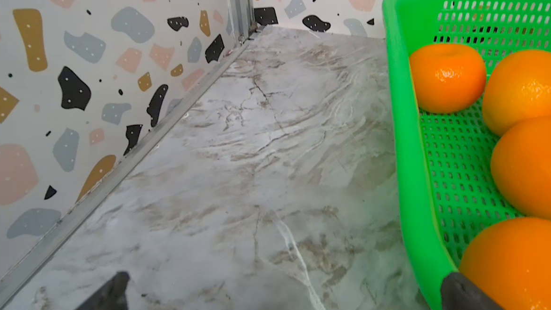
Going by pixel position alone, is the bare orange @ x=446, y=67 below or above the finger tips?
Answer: above
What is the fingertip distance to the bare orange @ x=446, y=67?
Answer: 26.6 centimetres
